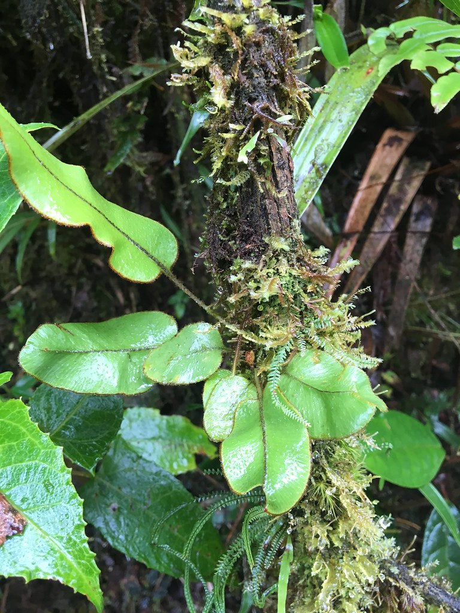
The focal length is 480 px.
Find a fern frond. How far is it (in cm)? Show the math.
Pixel: (245, 531)
Opposite edges: (250, 567), (254, 506)
Size in pixels = sqrt((254 - 250)**2 + (567 - 506)**2) = 61 px
Actual size ~ 4.5 cm
Distance = focal length * actual size / size in pixels = 480 * 4.5 / 61 = 35.4 cm
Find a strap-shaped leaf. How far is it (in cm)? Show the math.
Pixel: (97, 352)
Opposite edges: (21, 364), (173, 335)
Size in pixels = sqrt((173 - 21)**2 + (364 - 335)**2) = 155 px
Actual size ~ 11.1 cm
Distance = focal length * actual size / size in pixels = 480 * 11.1 / 155 = 34.4 cm
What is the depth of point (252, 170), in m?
0.34
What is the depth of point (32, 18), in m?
0.51
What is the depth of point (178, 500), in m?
0.47
